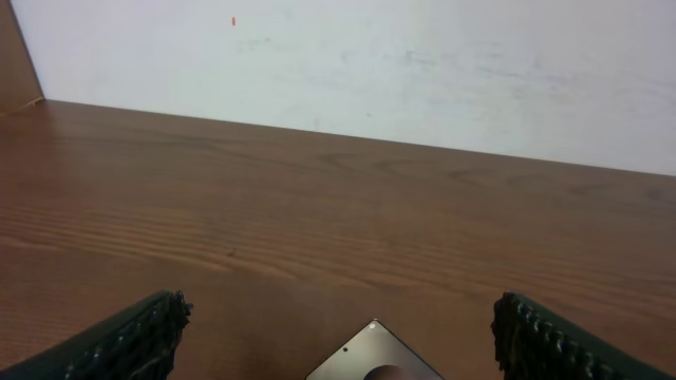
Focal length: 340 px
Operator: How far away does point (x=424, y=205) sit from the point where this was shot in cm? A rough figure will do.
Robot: 45 centimeters.
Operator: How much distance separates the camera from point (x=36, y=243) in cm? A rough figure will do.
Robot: 32 centimeters.
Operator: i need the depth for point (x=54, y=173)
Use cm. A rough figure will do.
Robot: 42 centimeters.
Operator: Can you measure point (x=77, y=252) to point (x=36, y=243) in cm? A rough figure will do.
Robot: 4 centimeters.
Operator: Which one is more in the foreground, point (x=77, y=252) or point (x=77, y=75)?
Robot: Point (x=77, y=252).
